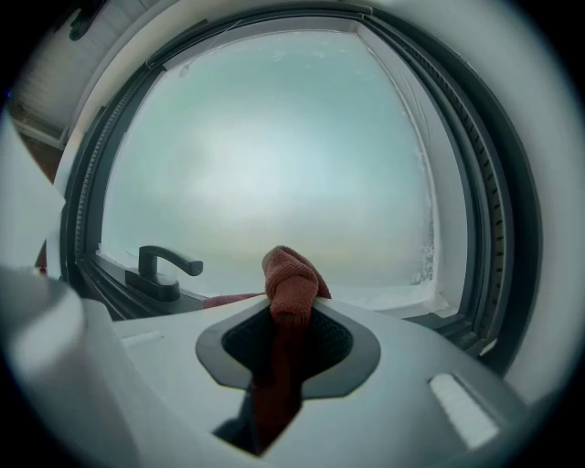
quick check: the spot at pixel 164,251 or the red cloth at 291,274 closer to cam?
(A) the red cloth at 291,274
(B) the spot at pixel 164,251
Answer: A
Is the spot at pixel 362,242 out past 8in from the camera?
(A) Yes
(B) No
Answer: B
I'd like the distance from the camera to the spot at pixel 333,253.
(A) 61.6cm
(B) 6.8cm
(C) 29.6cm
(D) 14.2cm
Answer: D
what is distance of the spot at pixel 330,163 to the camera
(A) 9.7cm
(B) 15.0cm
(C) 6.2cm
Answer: B
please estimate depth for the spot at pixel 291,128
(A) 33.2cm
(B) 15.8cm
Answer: B
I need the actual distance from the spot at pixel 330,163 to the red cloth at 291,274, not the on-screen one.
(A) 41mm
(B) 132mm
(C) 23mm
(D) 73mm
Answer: B
